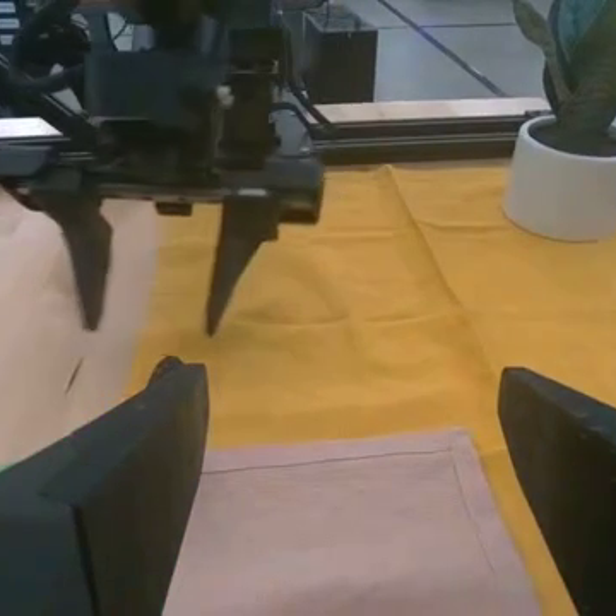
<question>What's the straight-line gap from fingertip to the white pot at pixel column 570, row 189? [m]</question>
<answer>0.396 m</answer>
